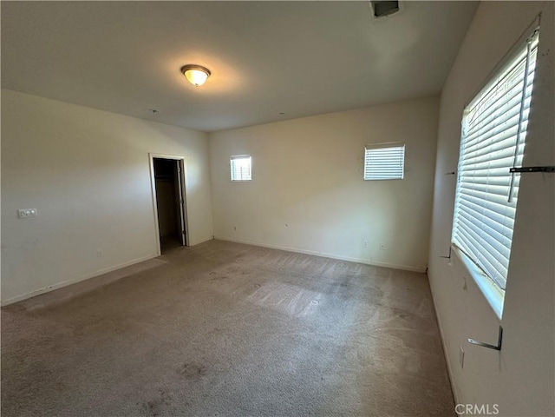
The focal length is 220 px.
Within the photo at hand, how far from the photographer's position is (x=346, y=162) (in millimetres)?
3900

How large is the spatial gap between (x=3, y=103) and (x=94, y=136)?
947mm

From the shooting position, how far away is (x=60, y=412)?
148cm

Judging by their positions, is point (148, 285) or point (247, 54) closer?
point (247, 54)

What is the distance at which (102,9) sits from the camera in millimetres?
1506

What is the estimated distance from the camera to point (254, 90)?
2.91 m

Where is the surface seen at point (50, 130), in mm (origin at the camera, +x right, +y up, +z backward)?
(-3106, 1063, -3055)

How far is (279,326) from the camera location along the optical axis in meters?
2.32

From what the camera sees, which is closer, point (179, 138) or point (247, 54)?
point (247, 54)

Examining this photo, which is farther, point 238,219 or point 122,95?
point 238,219

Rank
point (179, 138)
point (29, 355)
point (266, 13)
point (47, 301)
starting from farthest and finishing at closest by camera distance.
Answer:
point (179, 138)
point (47, 301)
point (29, 355)
point (266, 13)

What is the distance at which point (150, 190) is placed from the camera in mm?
4340

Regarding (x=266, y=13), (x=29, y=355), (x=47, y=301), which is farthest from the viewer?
(x=47, y=301)

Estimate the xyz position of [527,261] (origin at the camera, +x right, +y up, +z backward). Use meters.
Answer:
(0.88, -0.18, -0.79)

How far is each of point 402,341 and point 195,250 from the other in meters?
4.11

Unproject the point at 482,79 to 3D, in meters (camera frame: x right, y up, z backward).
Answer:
(1.29, 0.81, -1.40)

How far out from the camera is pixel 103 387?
165cm

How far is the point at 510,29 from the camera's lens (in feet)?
3.41

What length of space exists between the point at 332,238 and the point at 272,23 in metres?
3.38

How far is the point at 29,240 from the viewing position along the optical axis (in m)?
2.96

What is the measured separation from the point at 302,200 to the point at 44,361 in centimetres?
382

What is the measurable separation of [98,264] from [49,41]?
3110mm

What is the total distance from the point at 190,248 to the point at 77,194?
229 centimetres
